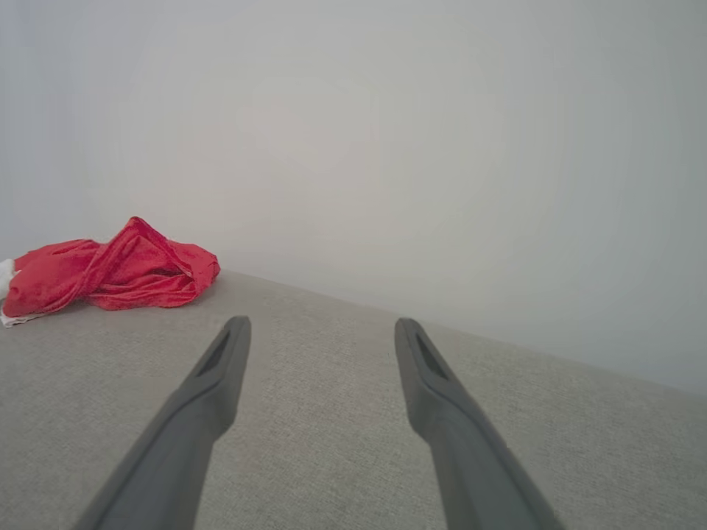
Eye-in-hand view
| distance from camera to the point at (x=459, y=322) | 21.9 in |
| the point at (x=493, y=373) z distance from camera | 13.3 in |
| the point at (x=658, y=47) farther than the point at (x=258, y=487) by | 5.8 in |
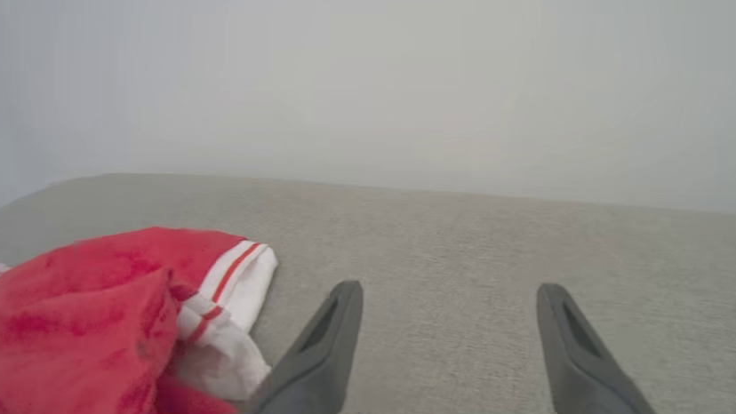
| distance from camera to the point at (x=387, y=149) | 23.4 in |
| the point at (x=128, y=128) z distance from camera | 30.5 in |
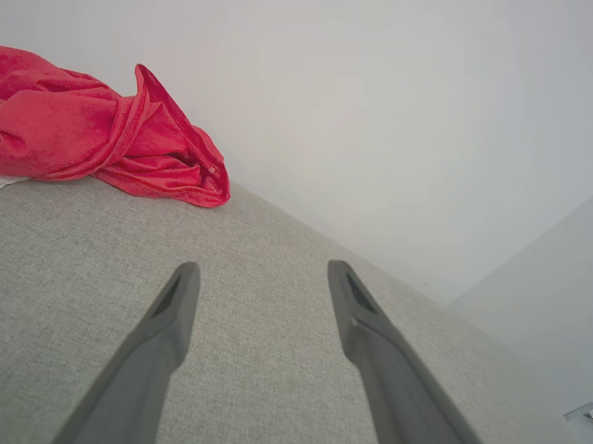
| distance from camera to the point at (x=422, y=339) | 15.2 in |
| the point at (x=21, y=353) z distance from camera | 6.1 in |
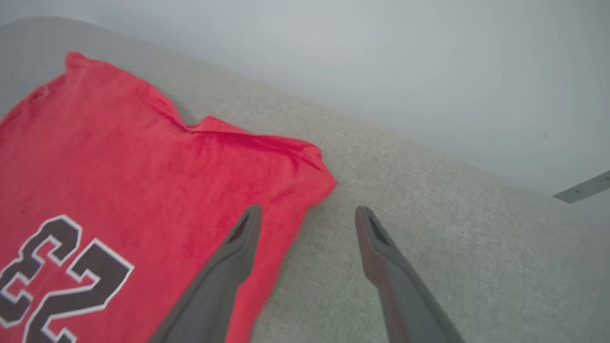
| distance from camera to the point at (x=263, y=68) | 15.5 in |
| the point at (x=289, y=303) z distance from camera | 6.2 in |
